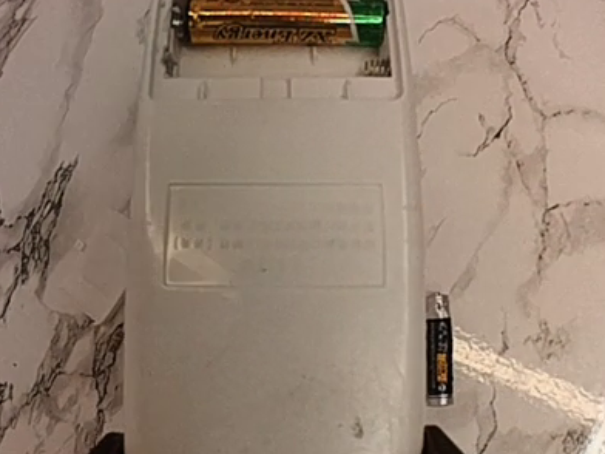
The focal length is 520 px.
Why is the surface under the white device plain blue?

It isn't plain blue; the surface is pale with dark, marble-like veins.

Which object, the white remote control at 272,269 or the spot at 496,445, has more distance to the camera?

The spot at 496,445.

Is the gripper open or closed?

It looks open.

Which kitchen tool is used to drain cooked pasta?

A colander.

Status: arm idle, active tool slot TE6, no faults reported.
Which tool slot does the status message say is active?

The active tool slot is TE6.

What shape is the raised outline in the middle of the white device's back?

The outline is a rectangle.

Determine the distance from the white remote control at 272,269 to the gold battery at 281,22. Round it.

5 cm.

Depth check: which is nearer the camera, the spot at 385,53 or the spot at 540,118?

The spot at 385,53.

